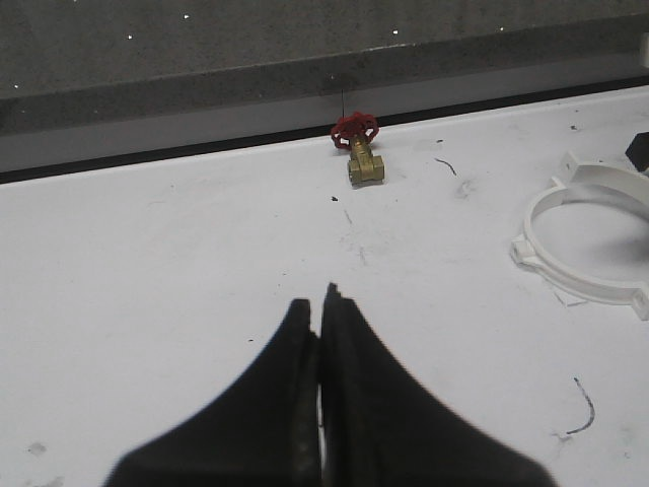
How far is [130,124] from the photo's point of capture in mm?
528

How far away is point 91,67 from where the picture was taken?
52.1cm

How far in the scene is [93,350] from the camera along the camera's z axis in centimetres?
38.0

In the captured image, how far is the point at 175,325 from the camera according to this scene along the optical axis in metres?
0.39

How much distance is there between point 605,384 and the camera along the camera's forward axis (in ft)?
1.09

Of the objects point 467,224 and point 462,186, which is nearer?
point 467,224

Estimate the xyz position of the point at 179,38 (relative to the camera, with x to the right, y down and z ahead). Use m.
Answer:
(-0.163, -0.205, 0.561)

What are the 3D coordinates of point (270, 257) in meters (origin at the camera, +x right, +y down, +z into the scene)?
(-0.049, 0.032, 0.439)

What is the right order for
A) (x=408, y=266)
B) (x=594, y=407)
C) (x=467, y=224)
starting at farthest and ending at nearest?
(x=467, y=224) → (x=408, y=266) → (x=594, y=407)

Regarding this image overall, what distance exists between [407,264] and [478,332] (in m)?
0.08

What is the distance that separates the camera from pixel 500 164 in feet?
1.68

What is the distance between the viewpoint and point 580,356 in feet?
1.15

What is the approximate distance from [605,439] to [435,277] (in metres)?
0.16

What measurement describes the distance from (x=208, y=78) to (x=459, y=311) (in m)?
0.33

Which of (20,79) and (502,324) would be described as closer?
(502,324)

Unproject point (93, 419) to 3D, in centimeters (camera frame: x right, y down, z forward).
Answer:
(-15.7, 13.4, 34.0)

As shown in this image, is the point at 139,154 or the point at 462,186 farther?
the point at 139,154

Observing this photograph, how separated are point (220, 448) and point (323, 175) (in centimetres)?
46.5

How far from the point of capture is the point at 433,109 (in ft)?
1.90

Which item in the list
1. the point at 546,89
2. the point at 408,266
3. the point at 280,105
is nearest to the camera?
the point at 408,266

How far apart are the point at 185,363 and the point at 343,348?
0.994 feet

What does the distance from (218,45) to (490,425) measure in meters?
0.45

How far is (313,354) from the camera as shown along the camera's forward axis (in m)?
0.11
